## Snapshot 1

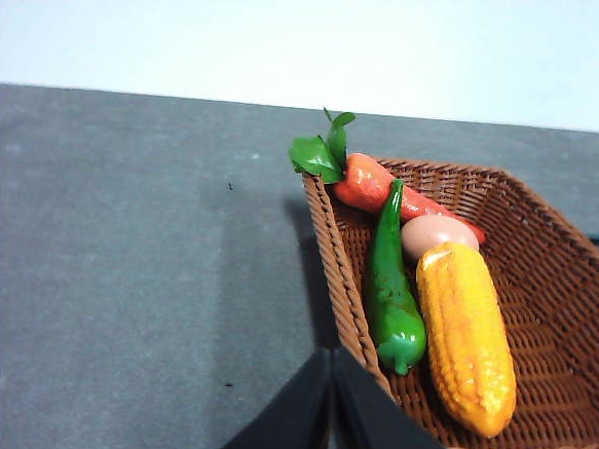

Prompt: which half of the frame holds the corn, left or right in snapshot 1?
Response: right

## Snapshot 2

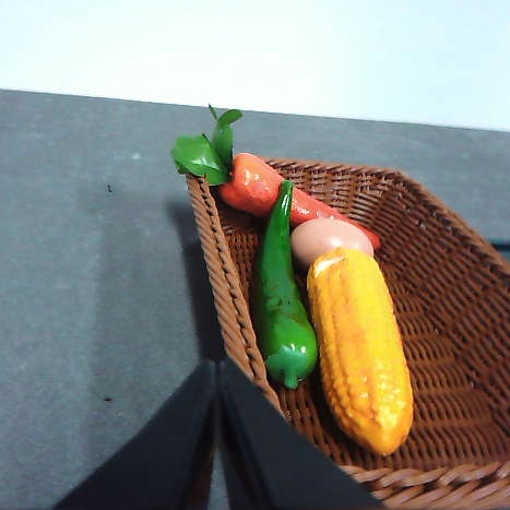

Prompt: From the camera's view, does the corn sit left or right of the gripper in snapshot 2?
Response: right

